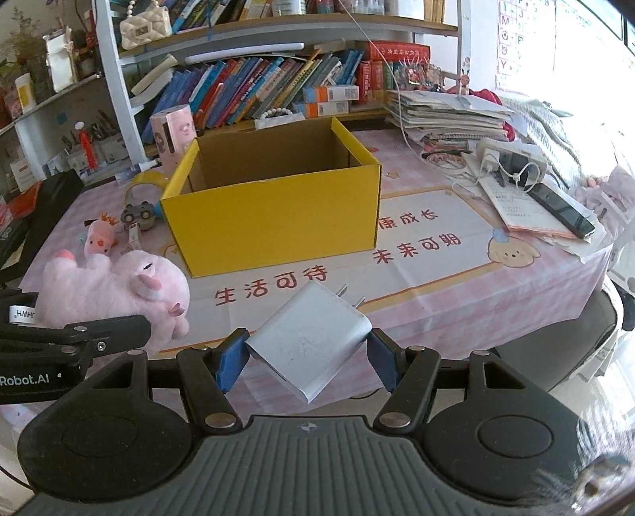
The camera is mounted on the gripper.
Estimate the camera's range to the surface at x=193, y=272. Report lengths in mm. No need to be exact. I'd estimate 358mm.
I need to know if the white wall charger at pixel x=313, y=337 is closer than 61mm to the camera. (yes/no) No
Who's closer to the camera, the surface at x=74, y=120 or the power strip at pixel x=512, y=159? The nearer one is the power strip at pixel x=512, y=159.
What's the distance to the surface at x=416, y=400 from the camera position? Report lengths in mm. No need to be exact. 63mm or so.
Would you say the surface at x=256, y=195 is behind the surface at x=368, y=117, depth-wise, from the camera's view? (yes/no) No
Which is nearer to us in this shot, the surface at x=361, y=442 or the surface at x=267, y=344? I'd say the surface at x=361, y=442.
how far the surface at x=416, y=400 from the white wall charger at pixel x=313, y=337
Report lengths in mm. No need to be exact. The distance is about 68mm.
